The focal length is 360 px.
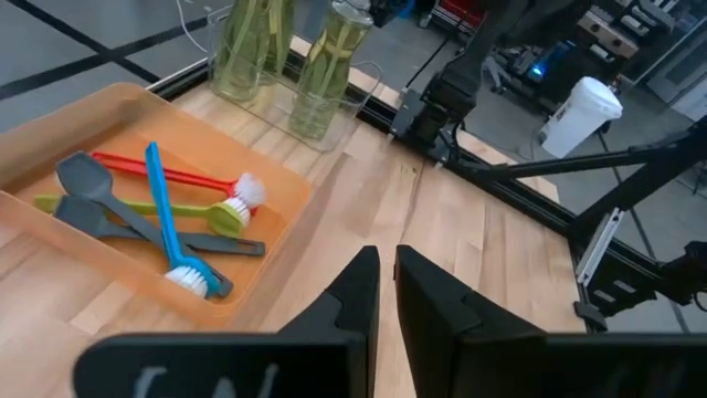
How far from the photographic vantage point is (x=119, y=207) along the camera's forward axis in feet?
1.158

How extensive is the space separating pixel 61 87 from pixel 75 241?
1.667 metres

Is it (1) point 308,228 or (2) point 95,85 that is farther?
(2) point 95,85

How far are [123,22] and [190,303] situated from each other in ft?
7.518

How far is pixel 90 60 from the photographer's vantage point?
1672mm

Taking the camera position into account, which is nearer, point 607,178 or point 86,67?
point 86,67

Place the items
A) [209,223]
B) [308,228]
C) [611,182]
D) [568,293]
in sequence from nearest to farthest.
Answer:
[209,223] < [308,228] < [568,293] < [611,182]

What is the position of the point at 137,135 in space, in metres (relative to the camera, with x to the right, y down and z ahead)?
(-0.275, -0.084, 0.446)

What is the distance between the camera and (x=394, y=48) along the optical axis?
335.0 cm

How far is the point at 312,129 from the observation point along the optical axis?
56.8 cm

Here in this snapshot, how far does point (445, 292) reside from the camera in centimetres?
7.4

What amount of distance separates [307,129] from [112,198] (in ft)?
0.965

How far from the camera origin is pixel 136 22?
2.012 m

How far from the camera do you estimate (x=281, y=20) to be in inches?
21.69

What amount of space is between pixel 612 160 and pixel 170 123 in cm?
67.8

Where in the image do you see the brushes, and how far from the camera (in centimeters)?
(166, 216), 35.8 centimeters

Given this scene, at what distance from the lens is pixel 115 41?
72.33 inches

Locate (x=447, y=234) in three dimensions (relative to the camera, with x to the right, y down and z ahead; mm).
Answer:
(146, 52, 571)

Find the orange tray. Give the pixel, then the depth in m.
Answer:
(166, 292), 0.307 m
